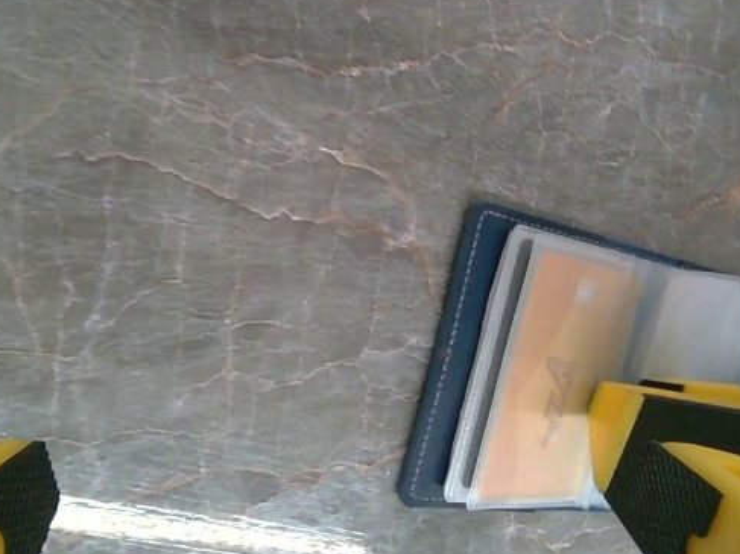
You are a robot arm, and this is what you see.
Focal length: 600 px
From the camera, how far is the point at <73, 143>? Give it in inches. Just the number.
5.7
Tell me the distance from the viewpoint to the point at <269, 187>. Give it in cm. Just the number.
16.9
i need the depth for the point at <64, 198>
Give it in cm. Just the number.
14.6
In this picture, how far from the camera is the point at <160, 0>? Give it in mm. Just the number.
148
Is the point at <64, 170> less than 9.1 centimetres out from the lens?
no
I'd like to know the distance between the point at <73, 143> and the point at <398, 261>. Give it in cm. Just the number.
10.0
